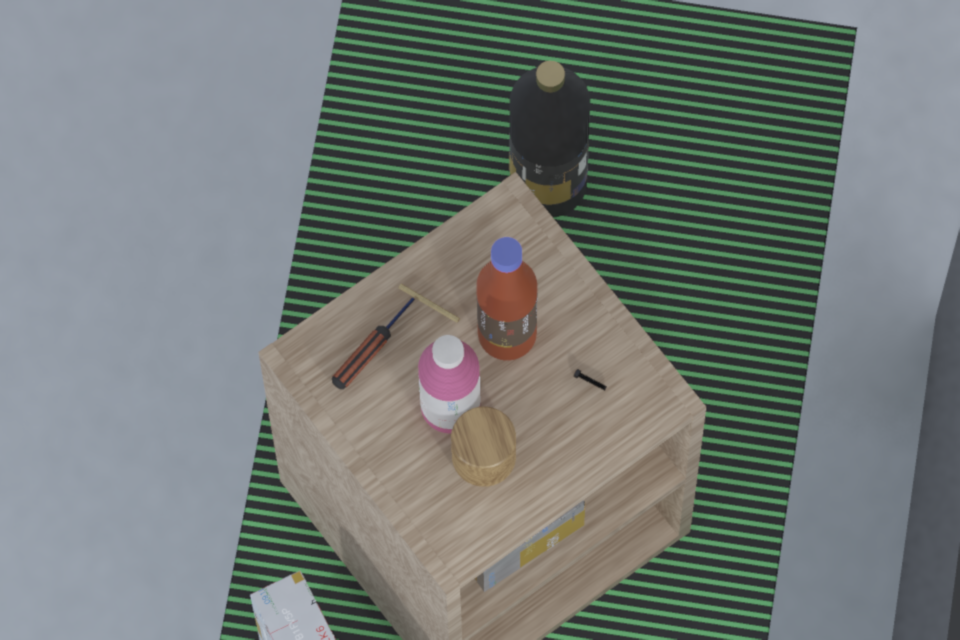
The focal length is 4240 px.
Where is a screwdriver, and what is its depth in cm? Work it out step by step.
Pixel: (365, 352)
Opposite edges: (335, 386), (413, 298)
Span in the image = √((413 − 335)² + (386 − 298)²) = 118 px
Actual span ≈ 12.4 cm
Depth = focal length × actual span ÷ span in the image = 4240 × 12.4 ÷ 118 = 445.6 cm
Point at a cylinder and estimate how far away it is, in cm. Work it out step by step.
Pixel: (483, 446)
Opposite edges: (483, 406), (483, 486)
Span in the image = 486 − 406 = 80 px
Actual span ≈ 8.2 cm
Depth = focal length × actual span ÷ span in the image = 4240 × 8.2 ÷ 80 = 434.6 cm
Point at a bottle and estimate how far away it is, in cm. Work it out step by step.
Pixel: (448, 382)
Opposite edges: (419, 384), (479, 384)
Span in the image = 479 − 419 = 60 px
Actual span ≈ 5.9 cm
Depth = focal length × actual span ÷ span in the image = 4240 × 5.9 ÷ 60 = 416.9 cm
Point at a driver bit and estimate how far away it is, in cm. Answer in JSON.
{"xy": [429, 303], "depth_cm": 430.0}
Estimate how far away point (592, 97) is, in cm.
484.5
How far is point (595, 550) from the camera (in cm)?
464.4
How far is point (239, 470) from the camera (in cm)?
566.9
